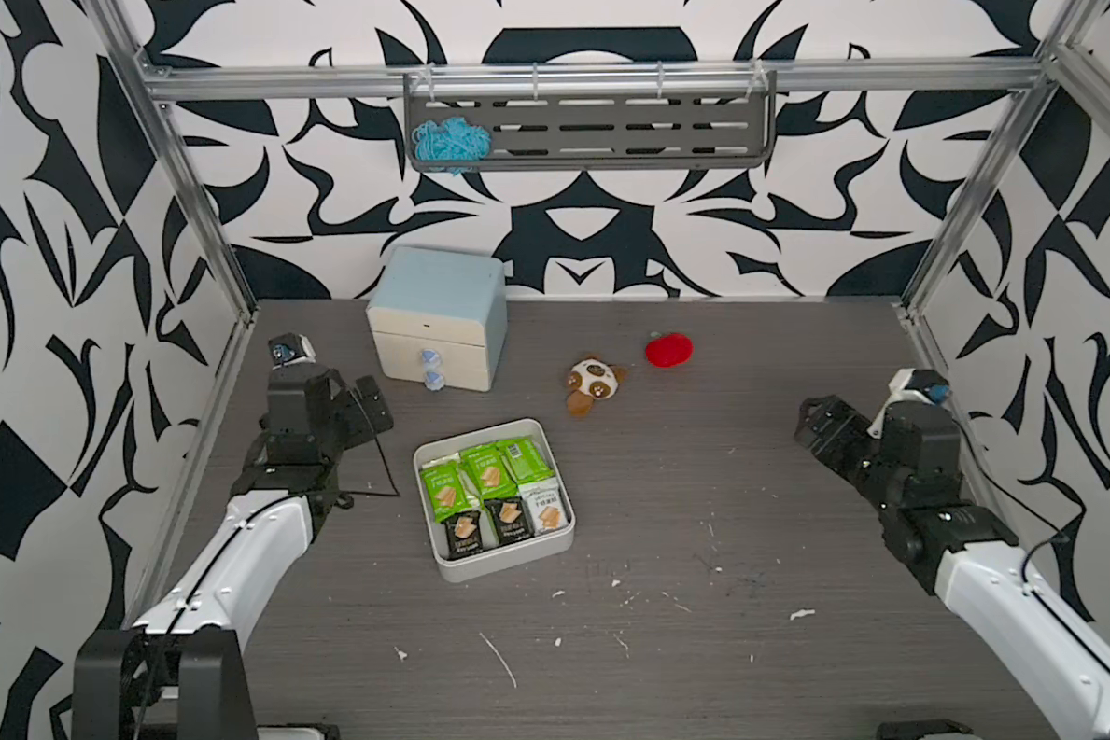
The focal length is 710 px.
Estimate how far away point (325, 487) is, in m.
0.651
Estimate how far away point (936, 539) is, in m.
0.585
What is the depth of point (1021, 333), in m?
1.004
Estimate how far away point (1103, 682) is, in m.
0.456
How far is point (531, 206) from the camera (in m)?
1.121
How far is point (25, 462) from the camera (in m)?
0.776
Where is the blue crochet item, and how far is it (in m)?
(458, 145), 0.920 m
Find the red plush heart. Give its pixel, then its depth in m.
(667, 351), 1.141 m
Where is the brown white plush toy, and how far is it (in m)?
(592, 378), 1.080 m
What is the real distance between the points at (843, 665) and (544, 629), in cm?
36.0
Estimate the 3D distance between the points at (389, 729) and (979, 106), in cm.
112.0
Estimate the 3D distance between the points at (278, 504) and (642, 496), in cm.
53.5
